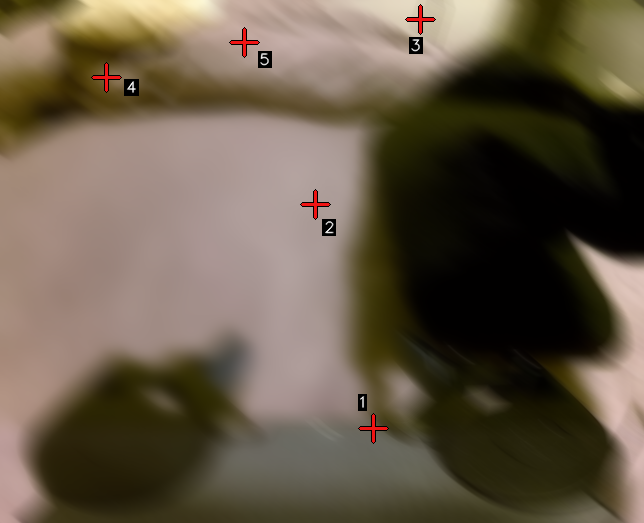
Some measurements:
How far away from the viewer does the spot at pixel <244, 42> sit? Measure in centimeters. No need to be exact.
38

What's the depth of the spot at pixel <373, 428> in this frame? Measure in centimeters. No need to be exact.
6

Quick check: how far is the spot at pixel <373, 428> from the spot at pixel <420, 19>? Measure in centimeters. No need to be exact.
218

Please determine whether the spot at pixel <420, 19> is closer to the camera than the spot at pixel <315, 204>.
No.

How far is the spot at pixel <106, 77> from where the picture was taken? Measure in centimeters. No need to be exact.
33

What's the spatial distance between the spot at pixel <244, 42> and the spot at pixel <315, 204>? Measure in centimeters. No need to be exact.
34

